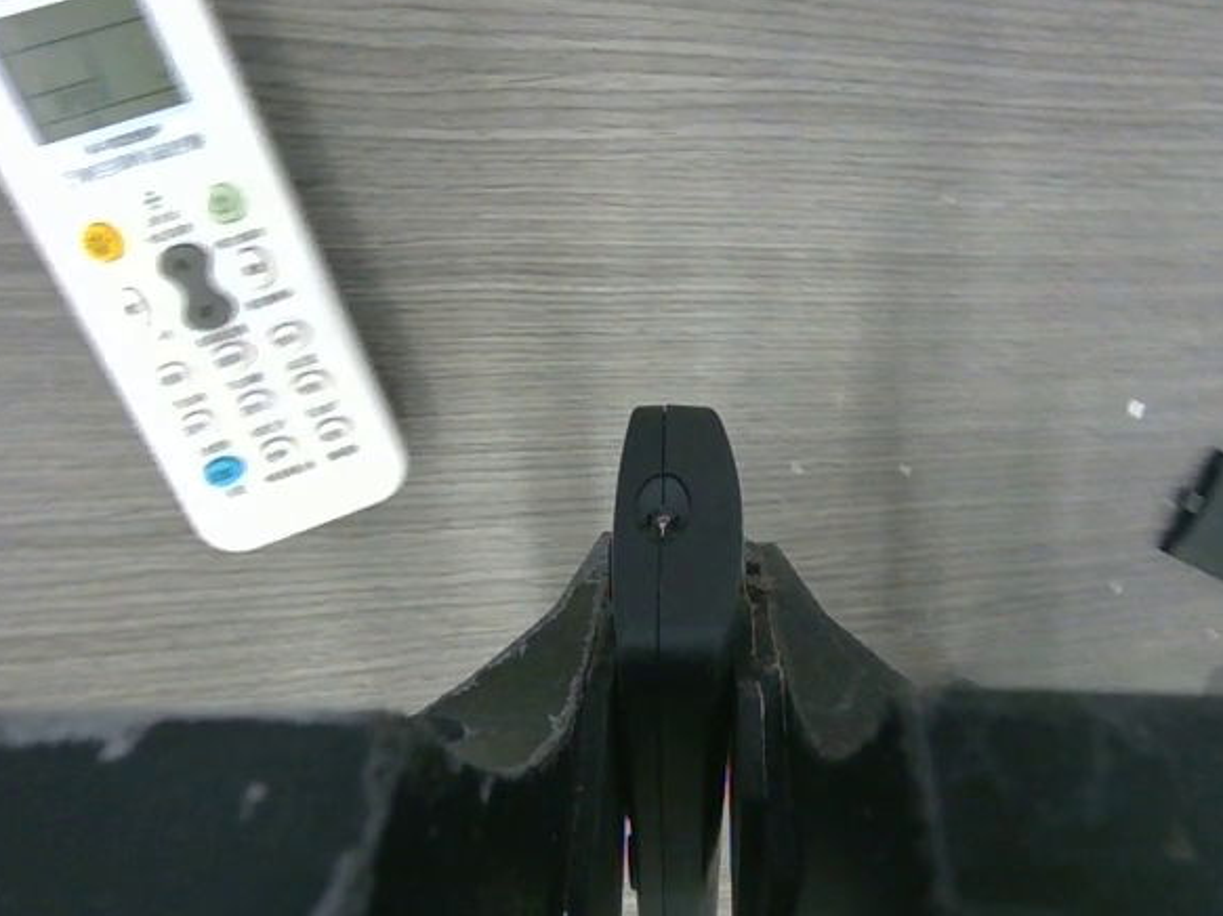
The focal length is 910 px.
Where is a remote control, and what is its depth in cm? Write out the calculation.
Position in the image: (146, 236)
Opposite edges: (51, 275), (274, 150)
Apparent span = sqrt((274 - 51)^2 + (275 - 150)^2) = 256 px
True span: about 5.1 cm
Depth = focal length * true span / apparent span = 910 * 5.1 / 256 = 18.1 cm
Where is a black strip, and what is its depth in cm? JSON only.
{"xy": [677, 477], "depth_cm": 10.0}
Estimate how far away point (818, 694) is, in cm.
8.3
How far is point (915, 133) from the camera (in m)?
0.244
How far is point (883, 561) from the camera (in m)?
0.279
